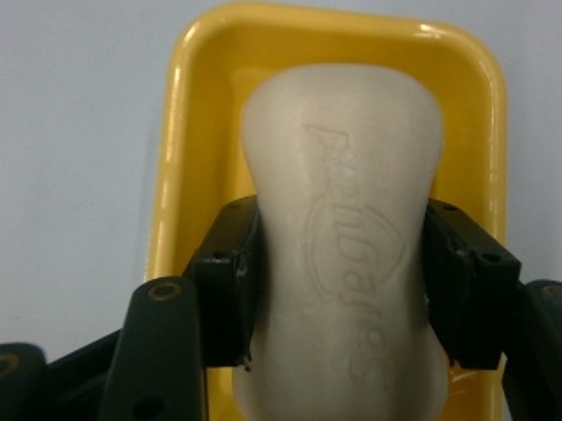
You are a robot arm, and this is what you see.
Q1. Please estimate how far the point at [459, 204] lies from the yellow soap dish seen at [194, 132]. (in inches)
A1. 3.1 inches.

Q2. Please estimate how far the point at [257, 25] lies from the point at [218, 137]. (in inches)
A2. 1.4 inches.

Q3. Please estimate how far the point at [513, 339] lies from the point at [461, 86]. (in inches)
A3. 2.9 inches.

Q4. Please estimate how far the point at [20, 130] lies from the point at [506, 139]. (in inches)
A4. 6.1 inches.

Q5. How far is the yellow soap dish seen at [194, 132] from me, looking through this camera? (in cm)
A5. 10.7 centimeters.

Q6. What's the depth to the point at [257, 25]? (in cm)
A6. 10.4 centimeters.

